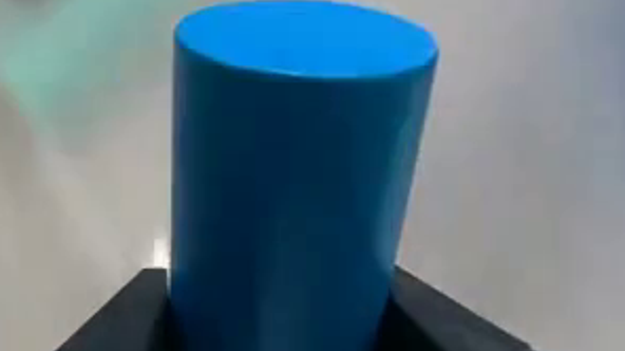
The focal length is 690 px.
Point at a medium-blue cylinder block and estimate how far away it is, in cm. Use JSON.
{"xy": [302, 72], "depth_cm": 6.6}
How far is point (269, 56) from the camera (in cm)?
7.1
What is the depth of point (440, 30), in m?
0.196
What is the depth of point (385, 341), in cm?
9.0
